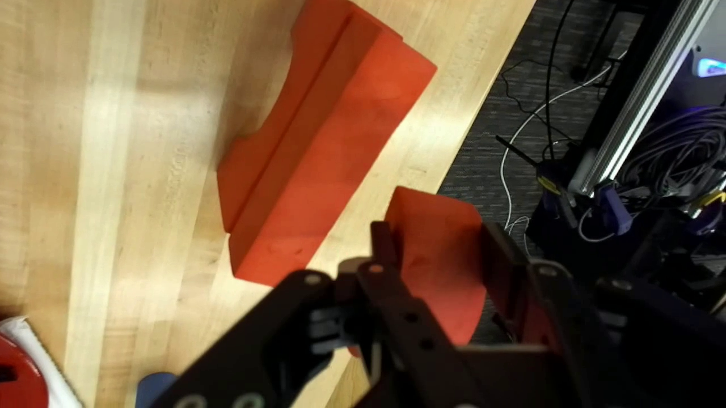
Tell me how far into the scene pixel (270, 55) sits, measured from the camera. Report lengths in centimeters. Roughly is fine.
28cm
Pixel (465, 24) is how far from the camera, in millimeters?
313mm
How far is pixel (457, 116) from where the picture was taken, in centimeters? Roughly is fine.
36cm
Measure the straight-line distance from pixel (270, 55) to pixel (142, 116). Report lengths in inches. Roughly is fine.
4in
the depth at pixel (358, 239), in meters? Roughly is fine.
0.39m
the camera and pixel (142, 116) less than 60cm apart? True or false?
True
